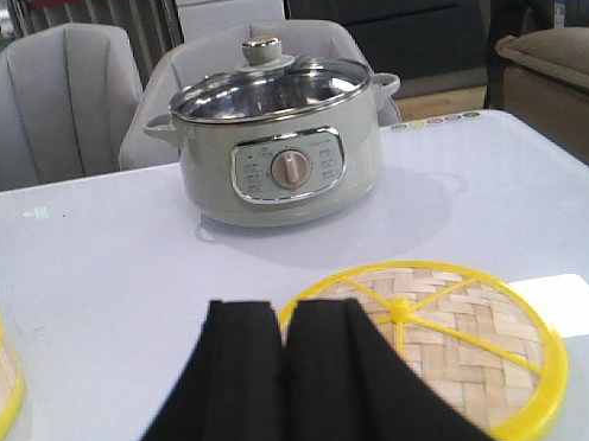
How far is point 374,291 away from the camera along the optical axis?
0.486m

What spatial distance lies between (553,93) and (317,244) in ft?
3.733

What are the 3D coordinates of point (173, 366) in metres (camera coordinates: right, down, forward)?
(-0.100, 0.120, 0.489)

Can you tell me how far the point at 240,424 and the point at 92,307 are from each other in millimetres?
542

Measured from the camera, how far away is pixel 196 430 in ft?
0.259

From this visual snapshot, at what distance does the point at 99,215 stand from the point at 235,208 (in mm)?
243

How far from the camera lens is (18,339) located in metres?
0.553

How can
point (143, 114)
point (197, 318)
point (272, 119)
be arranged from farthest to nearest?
point (143, 114), point (272, 119), point (197, 318)

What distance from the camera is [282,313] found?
0.498 metres

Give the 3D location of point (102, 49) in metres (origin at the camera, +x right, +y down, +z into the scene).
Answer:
(-0.474, -0.424, 1.417)

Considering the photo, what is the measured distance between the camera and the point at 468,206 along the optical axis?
65.7 centimetres

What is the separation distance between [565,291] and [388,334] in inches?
7.11

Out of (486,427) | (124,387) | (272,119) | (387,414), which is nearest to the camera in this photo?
(387,414)

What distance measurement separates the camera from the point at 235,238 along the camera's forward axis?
664 millimetres

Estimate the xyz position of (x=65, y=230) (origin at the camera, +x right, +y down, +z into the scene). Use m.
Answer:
(-0.292, 0.013, 0.745)

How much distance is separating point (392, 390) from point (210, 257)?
56.1 centimetres

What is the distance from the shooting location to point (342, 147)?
24.42 inches

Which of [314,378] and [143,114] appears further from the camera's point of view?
[143,114]

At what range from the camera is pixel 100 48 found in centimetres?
141.8

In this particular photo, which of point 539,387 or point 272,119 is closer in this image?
point 539,387

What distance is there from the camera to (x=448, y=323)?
43.4 cm

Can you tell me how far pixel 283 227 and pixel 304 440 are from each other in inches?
23.38

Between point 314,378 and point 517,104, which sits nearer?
point 314,378
